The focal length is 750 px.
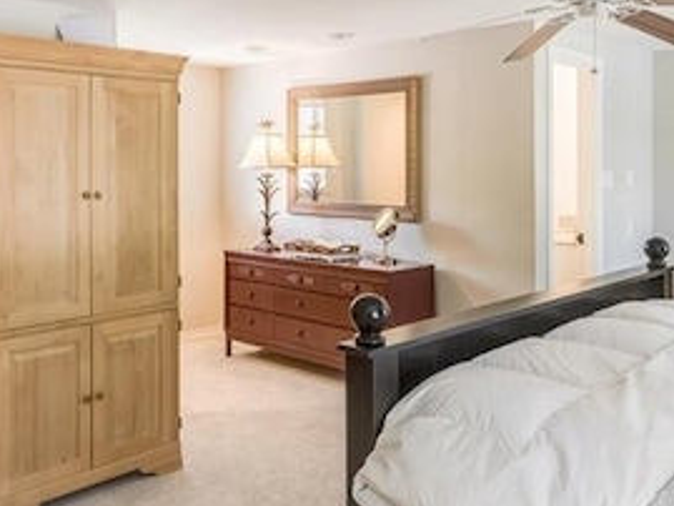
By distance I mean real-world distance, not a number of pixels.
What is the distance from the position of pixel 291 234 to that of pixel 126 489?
271cm

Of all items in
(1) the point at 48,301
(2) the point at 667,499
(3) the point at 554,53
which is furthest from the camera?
(3) the point at 554,53

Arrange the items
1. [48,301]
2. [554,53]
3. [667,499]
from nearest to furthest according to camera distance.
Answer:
1. [667,499]
2. [48,301]
3. [554,53]

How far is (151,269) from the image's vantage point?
11.3 ft

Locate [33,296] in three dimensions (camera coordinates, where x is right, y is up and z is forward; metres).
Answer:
(-1.23, -0.17, 2.98)

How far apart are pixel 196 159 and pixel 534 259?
9.44 feet

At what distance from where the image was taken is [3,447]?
116 inches

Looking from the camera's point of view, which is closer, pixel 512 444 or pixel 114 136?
pixel 512 444

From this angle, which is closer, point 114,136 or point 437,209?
point 114,136

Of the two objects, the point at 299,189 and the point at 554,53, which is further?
the point at 299,189

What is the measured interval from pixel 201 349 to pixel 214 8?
291cm

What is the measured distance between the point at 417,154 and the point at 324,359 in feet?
4.78

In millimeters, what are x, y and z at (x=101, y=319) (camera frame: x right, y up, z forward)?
(-1030, -280, 3233)

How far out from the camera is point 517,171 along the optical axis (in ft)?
14.4

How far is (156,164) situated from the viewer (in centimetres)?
341

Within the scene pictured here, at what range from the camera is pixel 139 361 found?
3.41 m

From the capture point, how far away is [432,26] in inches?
166

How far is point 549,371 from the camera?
82.4 inches

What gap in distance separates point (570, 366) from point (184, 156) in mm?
4322

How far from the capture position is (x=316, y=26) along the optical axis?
4151 millimetres

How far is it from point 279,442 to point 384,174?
6.46 ft

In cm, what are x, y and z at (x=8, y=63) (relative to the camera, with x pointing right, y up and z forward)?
(-130, 75, 279)

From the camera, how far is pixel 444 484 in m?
1.69
